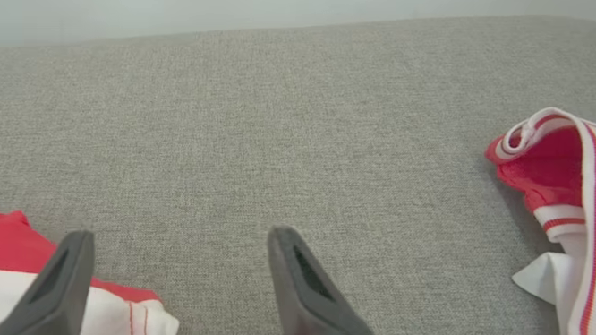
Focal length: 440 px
(1) Need the closer of the spot at [169, 59] and the spot at [493, 266] to the camera.
Solution: the spot at [493, 266]
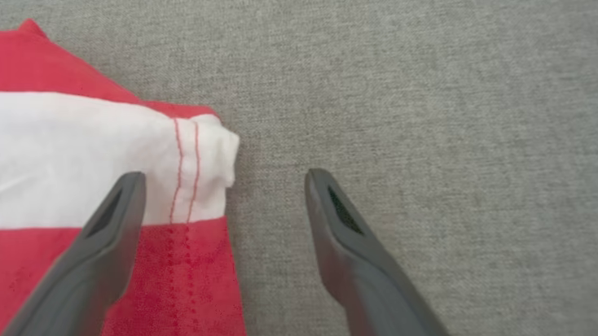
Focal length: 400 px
(2) Need the closer of the spot at [46, 293] and the hem near [198, 174] to the camera.
Solution: the spot at [46, 293]
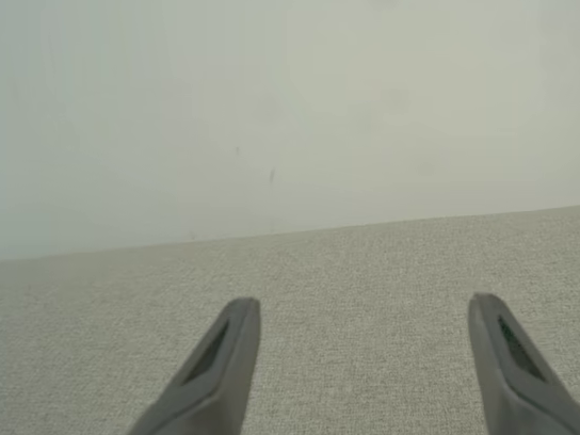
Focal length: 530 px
(3) Need the closer of the spot at [328, 262] and the spot at [540, 60] to the camera.
Solution: the spot at [328, 262]
